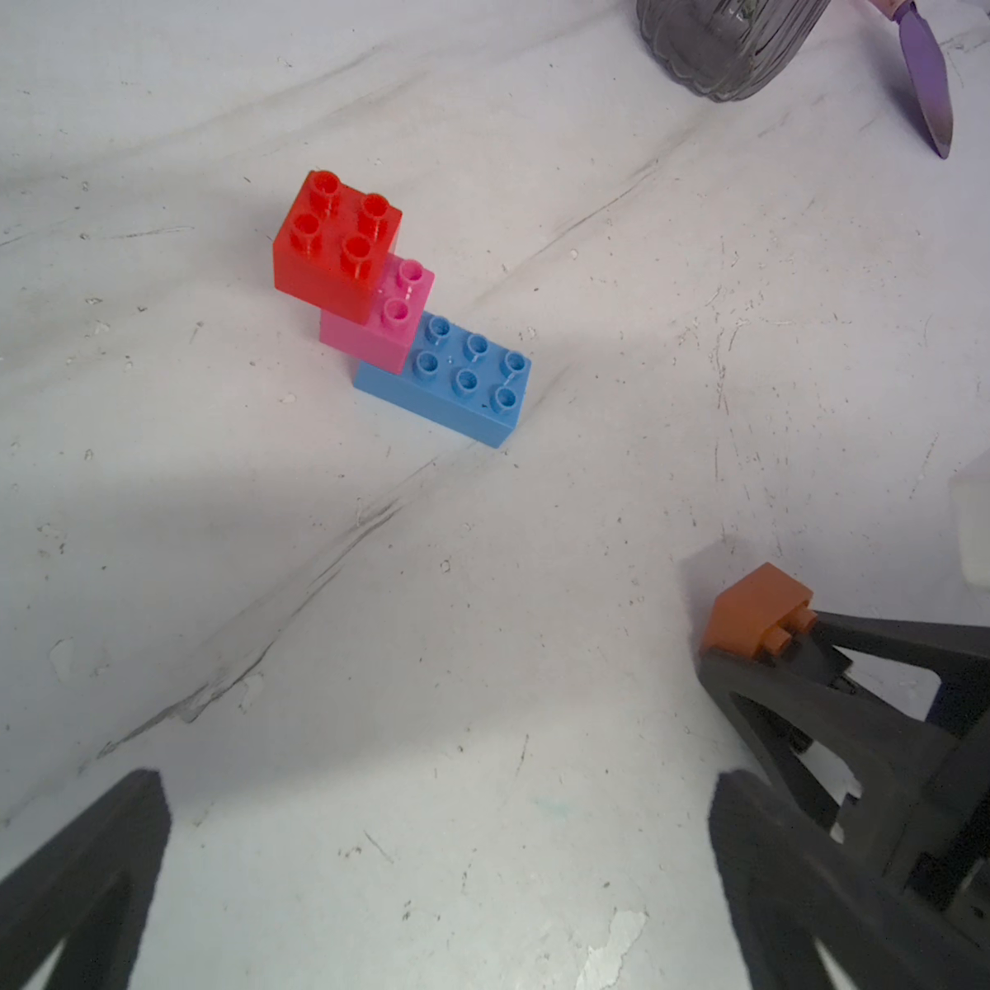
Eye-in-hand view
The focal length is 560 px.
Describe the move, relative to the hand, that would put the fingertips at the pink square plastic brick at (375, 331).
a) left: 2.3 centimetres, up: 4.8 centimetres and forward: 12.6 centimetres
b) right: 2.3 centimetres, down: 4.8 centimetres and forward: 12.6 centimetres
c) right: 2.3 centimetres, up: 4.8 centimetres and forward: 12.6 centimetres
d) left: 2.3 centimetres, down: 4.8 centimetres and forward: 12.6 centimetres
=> a) left: 2.3 centimetres, up: 4.8 centimetres and forward: 12.6 centimetres
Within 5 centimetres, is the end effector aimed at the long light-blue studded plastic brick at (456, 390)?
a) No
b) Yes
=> b) Yes
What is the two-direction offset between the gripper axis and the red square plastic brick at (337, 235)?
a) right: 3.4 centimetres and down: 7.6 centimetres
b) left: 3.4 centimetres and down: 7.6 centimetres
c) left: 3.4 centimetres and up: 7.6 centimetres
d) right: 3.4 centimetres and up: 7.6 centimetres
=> c) left: 3.4 centimetres and up: 7.6 centimetres
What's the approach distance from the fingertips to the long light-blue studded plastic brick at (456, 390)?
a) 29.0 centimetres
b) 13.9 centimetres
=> b) 13.9 centimetres
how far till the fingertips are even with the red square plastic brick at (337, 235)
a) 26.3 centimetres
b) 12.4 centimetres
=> b) 12.4 centimetres
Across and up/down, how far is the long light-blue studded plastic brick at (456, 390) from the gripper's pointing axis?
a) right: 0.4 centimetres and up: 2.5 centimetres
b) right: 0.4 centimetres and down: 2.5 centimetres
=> a) right: 0.4 centimetres and up: 2.5 centimetres
